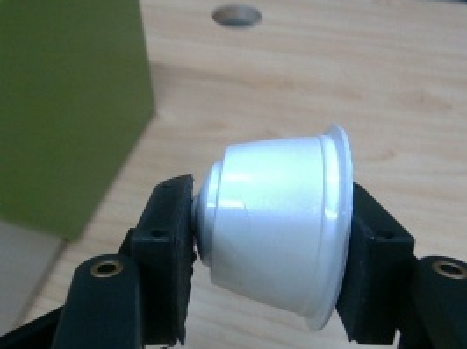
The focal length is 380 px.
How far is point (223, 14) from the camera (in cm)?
39.6
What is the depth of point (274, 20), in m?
0.38
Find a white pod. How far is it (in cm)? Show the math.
Pixel: (273, 204)
Edges: (197, 227), (350, 227)
Size in the image = 350 - 197 = 153 px
True size: about 3.4 cm
Depth = focal length * true size / size in the image = 380 * 3.4 / 153 = 8.4 cm
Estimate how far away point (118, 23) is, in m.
0.20
